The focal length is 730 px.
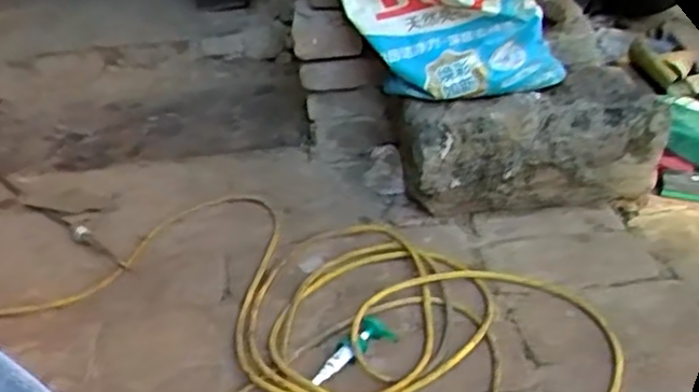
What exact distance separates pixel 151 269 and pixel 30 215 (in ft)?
1.086

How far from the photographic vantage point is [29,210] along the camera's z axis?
129.3 cm

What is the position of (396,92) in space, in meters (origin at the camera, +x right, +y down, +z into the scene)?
(0.071, -0.158, 1.107)

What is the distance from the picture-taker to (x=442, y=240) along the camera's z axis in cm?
108.4

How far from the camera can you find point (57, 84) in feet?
5.548

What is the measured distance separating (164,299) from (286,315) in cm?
19.0

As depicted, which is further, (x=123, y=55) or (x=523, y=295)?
(x=123, y=55)

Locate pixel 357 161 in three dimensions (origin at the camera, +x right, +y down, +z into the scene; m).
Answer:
(0.014, -0.063, 1.301)

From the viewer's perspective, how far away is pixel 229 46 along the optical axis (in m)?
1.652

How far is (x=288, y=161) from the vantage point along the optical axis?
1.341 meters

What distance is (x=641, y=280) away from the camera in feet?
3.222

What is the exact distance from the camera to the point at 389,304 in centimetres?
96.0

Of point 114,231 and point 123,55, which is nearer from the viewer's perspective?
point 114,231

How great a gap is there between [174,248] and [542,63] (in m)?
0.623

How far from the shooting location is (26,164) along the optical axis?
4.804 feet

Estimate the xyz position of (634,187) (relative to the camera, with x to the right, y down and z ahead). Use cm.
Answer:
(43.0, -1.2, 109.9)

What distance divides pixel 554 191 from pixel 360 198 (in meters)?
0.311

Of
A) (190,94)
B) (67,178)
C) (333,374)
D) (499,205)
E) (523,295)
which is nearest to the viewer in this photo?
(333,374)

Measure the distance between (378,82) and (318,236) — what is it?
260 millimetres

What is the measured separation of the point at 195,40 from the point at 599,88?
3.267 feet

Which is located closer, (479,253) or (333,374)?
(333,374)

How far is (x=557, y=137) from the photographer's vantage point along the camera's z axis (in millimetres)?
1046

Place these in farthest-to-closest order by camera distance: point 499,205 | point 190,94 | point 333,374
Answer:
point 190,94
point 499,205
point 333,374
